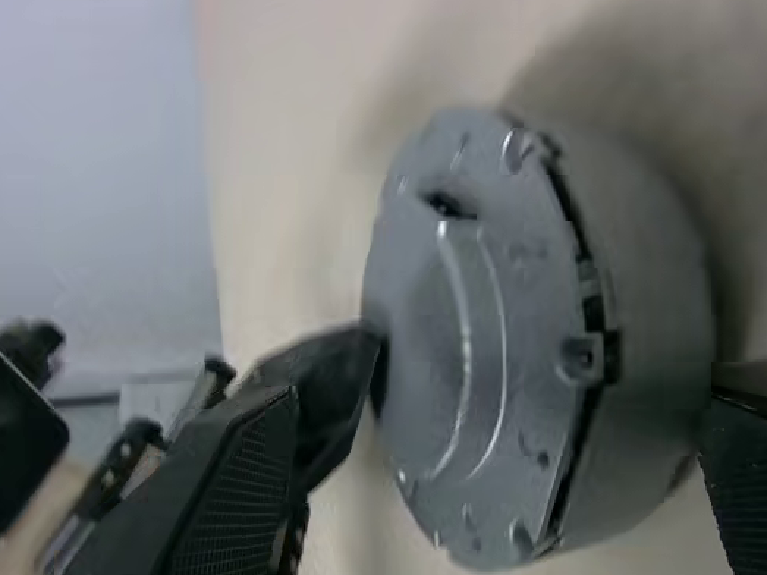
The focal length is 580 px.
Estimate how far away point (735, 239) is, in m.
0.089
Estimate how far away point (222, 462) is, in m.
0.068
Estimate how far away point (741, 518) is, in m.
0.079
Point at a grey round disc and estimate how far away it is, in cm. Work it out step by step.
Location: (493, 298)
Edges: (458, 111), (561, 546)
Span in pixels = √((561 - 458)² + (546 - 111)²) = 447 px
True span ≈ 7.3 cm
Distance from the camera = focal length · true span / span in pixels = 580 · 7.3 / 447 = 9.5 cm
